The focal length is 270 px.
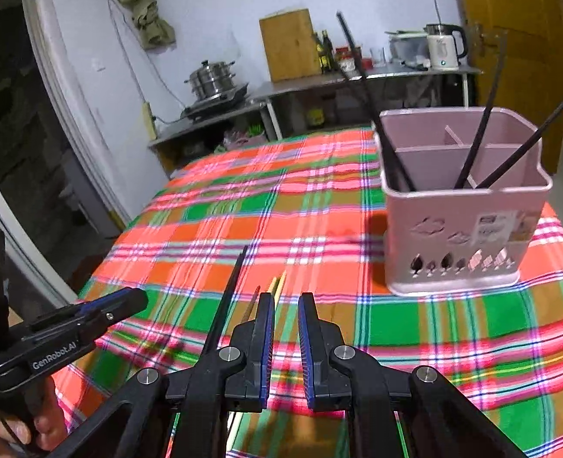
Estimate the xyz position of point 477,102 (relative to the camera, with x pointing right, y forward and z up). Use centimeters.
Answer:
(105.1, 102.7, 68.9)

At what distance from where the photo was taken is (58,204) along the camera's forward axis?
2247mm

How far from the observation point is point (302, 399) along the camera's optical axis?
0.582 ft

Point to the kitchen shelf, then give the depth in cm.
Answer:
(372, 74), 105.5 cm

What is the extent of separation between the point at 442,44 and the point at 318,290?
1262 millimetres

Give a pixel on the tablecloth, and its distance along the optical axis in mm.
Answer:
(242, 212), 395 mm

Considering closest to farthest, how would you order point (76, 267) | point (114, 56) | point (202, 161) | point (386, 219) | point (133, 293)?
point (133, 293) < point (386, 219) < point (202, 161) < point (114, 56) < point (76, 267)

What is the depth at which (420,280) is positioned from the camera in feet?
0.691

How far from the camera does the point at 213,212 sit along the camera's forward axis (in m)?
0.424

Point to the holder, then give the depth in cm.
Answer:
(458, 221), 16.1 cm

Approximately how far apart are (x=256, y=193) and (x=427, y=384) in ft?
1.270

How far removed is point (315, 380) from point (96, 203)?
6.843ft

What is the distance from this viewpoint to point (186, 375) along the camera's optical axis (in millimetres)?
70

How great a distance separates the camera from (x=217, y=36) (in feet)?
4.346

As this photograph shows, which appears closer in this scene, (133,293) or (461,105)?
(133,293)

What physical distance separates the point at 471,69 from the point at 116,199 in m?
1.943

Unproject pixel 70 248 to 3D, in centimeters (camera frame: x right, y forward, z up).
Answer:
(-222.0, 215.6, -19.5)

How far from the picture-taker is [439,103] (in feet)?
4.159

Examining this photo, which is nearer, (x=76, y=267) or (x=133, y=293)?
(x=133, y=293)

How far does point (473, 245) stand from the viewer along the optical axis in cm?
17.1
